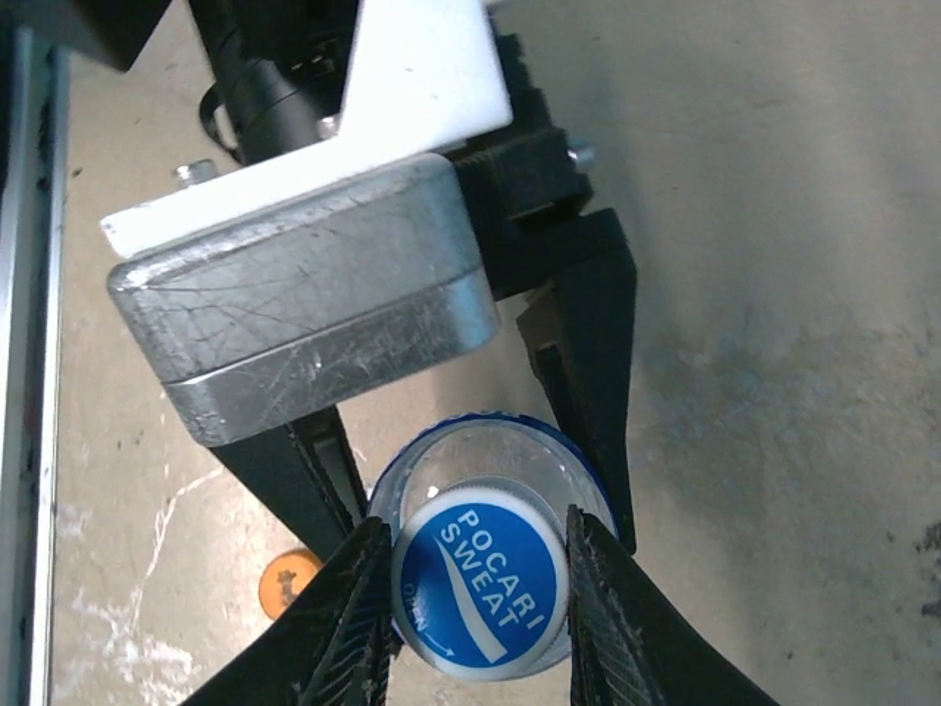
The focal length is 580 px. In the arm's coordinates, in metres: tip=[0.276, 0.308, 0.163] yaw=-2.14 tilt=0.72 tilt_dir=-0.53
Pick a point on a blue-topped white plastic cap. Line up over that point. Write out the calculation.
Blue-topped white plastic cap: pixel (487, 578)
Spot straight below the gripper: (479, 546)
Offset right in the picture ≈ 0.002 m
Offset up in the picture ≈ -0.005 m
Picture right, in the arm's axes = (cos(yaw), sin(yaw)) = (cos(-2.14), sin(-2.14)) = (-0.539, -0.842)
Picture up, in the arm's axes = (-sin(yaw), cos(yaw)) = (0.842, -0.539)
Move = offset right × picture right + offset up × picture up = 0.002 × (-0.539, -0.842) + (-0.005) × (0.842, -0.539) = (-0.005, 0.001) m
New position = tip + move = (0.276, 0.308) + (-0.005, 0.001) = (0.271, 0.309) m
Length of the move = √((-0.005)² + 0.001²) = 0.005 m
Lined up to begin with (within 0.02 m)? 0.005 < 0.02, so yes
